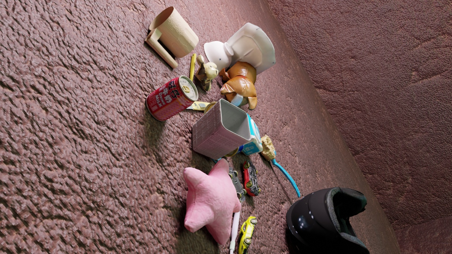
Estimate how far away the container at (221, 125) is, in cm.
75.6
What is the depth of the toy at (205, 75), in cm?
93.3
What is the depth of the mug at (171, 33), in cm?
82.7
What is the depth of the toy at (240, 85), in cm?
102.2
